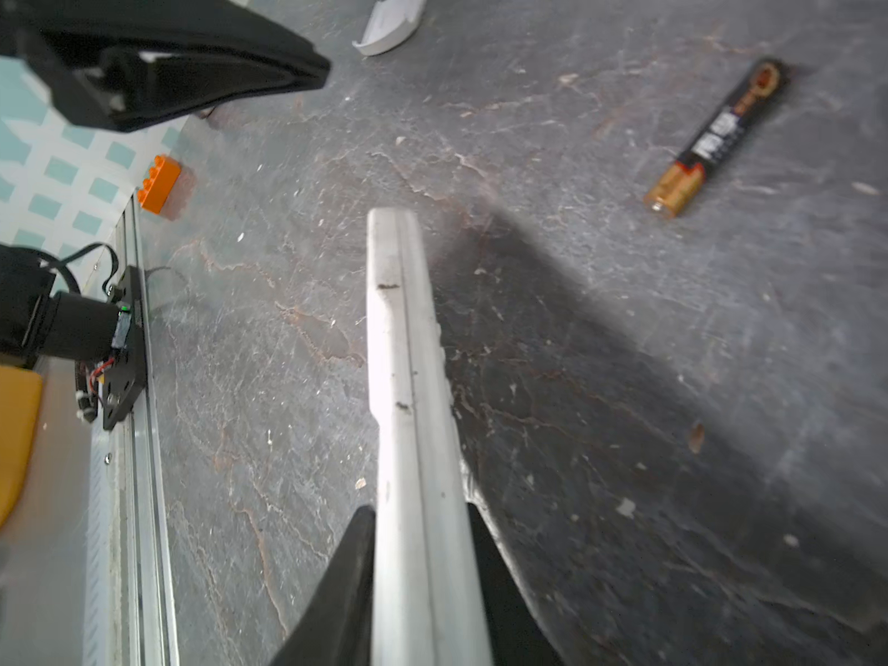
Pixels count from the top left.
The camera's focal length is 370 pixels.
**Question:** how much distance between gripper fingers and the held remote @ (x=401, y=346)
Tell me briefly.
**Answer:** About 4.4 centimetres straight-line.

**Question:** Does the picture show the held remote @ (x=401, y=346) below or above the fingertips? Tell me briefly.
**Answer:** In the picture, the held remote @ (x=401, y=346) is above the fingertips.

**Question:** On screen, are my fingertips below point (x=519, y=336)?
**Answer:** Yes.

